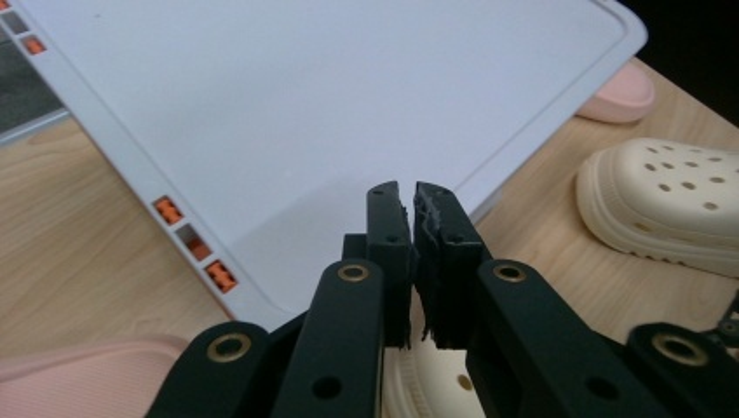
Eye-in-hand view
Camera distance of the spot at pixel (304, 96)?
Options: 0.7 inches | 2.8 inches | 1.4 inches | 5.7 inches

5.7 inches

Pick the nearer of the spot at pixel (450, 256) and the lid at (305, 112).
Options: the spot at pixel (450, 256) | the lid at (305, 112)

the spot at pixel (450, 256)

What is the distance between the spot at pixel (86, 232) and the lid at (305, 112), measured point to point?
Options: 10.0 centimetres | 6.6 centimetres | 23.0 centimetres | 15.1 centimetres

23.0 centimetres

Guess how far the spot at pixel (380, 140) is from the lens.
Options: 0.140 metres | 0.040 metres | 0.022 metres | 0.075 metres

0.140 metres

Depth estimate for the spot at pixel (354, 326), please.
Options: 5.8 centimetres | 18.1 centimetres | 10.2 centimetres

5.8 centimetres

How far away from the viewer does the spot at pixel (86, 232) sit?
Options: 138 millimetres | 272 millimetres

272 millimetres

